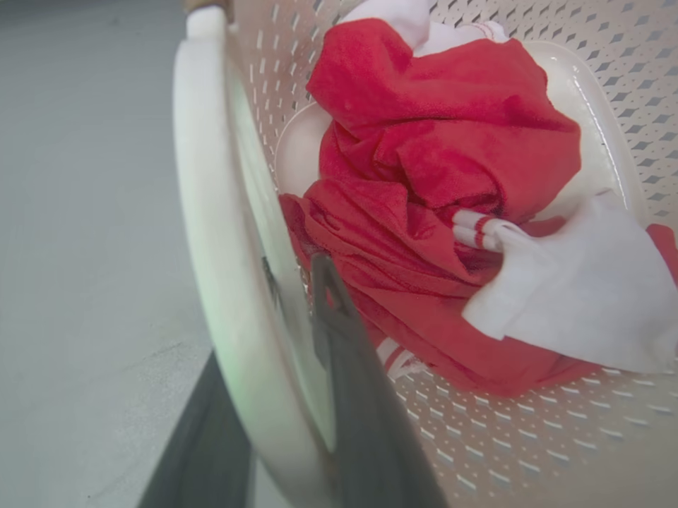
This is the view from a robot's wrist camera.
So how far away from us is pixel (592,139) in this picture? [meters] 0.276 m
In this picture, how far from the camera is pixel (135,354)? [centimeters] 22.2 cm
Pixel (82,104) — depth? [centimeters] 21.4 cm
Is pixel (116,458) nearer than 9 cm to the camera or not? no
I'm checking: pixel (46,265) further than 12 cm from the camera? yes
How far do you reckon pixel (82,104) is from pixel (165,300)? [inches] 5.8 in
